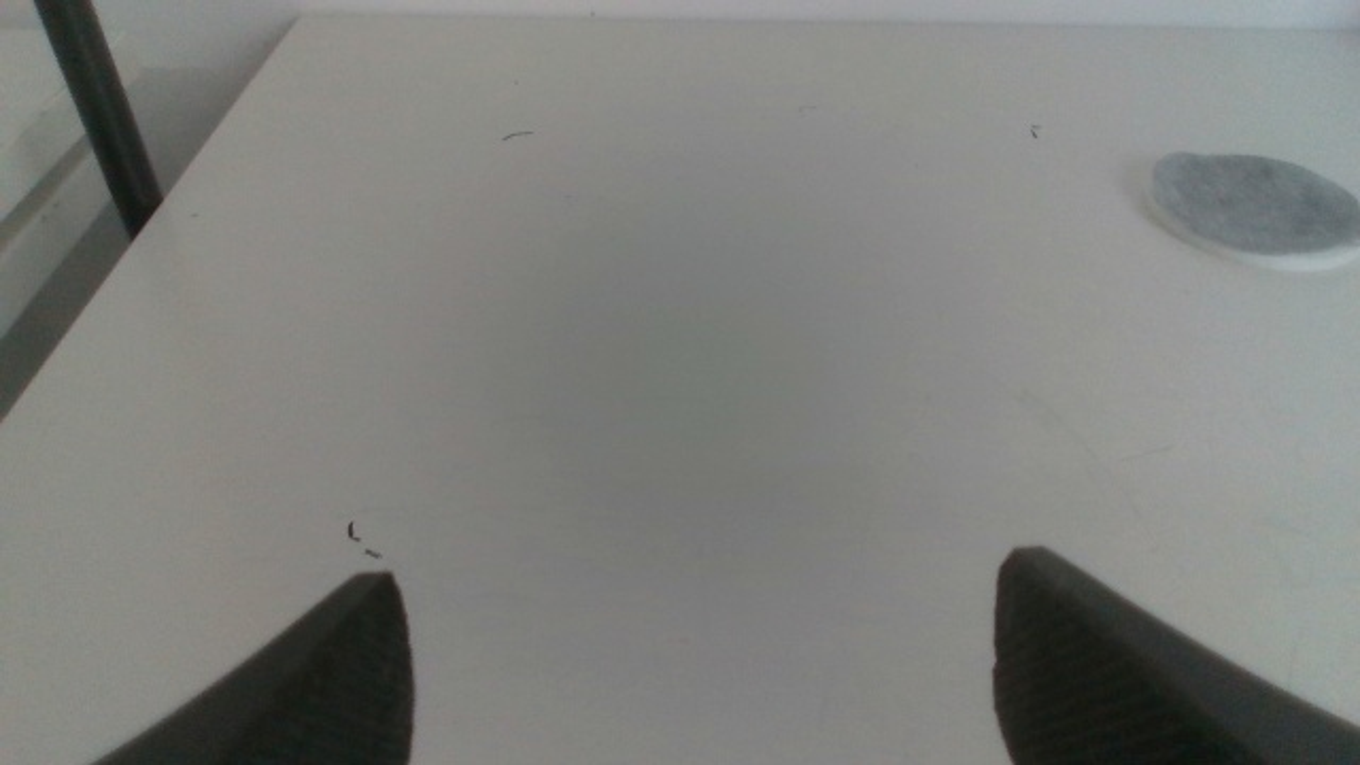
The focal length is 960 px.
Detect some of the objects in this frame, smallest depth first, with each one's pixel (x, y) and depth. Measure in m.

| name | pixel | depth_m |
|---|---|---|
| black metal pole | [77, 41] | 0.364 |
| gray round pad | [1250, 205] | 0.411 |

